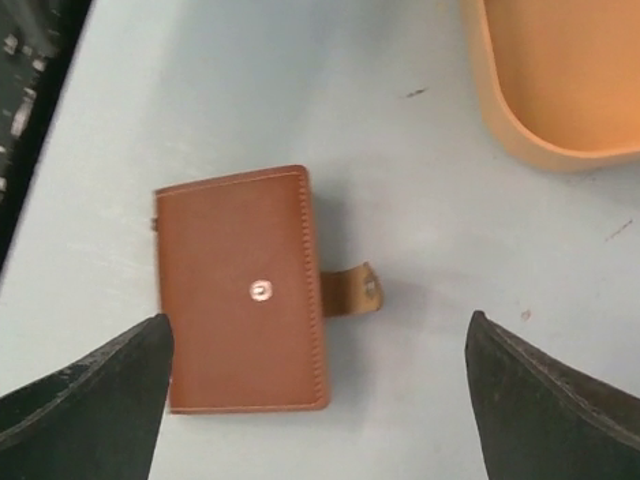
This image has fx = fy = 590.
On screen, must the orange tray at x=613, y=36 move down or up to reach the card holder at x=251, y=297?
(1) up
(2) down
2
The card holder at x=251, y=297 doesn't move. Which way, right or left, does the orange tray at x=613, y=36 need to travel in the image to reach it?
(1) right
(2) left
2
